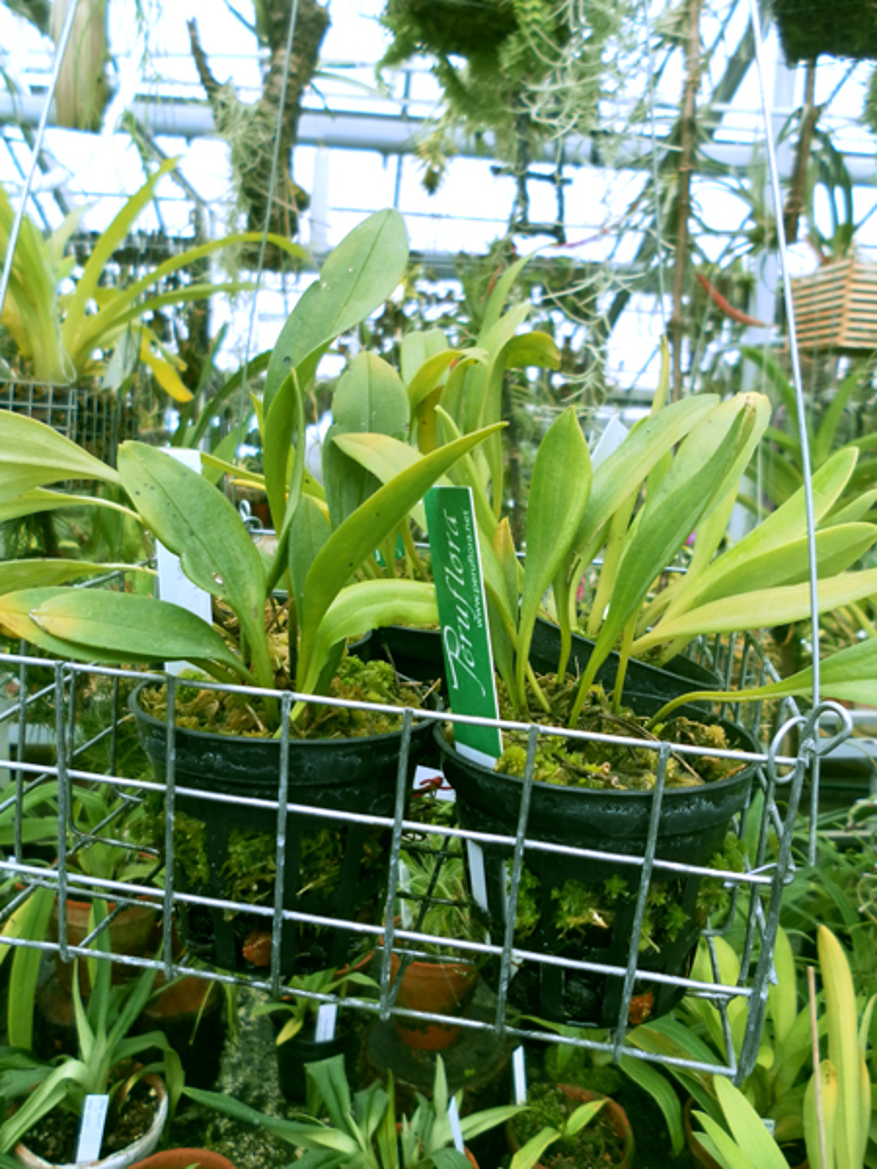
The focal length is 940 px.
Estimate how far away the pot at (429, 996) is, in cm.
96.1
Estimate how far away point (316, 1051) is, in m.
0.918
